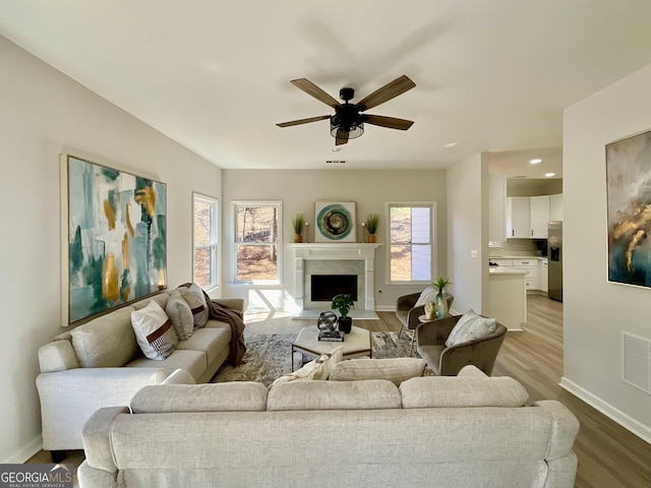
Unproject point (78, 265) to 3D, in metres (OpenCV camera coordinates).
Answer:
(-1.93, 0.17, 2.31)

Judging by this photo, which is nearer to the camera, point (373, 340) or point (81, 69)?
point (81, 69)

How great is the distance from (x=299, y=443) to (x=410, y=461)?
448 millimetres

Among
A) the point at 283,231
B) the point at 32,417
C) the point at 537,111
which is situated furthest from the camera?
the point at 283,231

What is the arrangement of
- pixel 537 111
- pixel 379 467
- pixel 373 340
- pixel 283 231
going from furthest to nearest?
pixel 283 231 → pixel 373 340 → pixel 537 111 → pixel 379 467

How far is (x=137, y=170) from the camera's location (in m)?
3.07

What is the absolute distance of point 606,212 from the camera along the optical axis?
2.41 meters

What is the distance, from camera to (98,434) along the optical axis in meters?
1.15

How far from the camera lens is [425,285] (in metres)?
5.73

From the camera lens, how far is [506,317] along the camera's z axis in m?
4.45

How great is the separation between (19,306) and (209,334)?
142cm

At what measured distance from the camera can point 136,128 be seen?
309 cm

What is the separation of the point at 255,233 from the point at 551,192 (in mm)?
7201

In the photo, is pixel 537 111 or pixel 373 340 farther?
pixel 373 340

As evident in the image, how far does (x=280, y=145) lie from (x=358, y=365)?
322 cm

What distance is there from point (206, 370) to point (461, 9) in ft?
10.6

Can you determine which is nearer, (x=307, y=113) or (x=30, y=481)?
(x=30, y=481)

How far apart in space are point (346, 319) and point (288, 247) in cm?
277

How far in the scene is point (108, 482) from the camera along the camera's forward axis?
1.17m

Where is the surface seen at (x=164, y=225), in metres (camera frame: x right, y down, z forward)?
(-1.92, -0.22, 3.52)

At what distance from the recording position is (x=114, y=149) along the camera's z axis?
2.77 meters

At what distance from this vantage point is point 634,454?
6.55 ft

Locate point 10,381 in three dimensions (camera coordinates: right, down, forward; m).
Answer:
(-1.95, 0.86, 1.84)
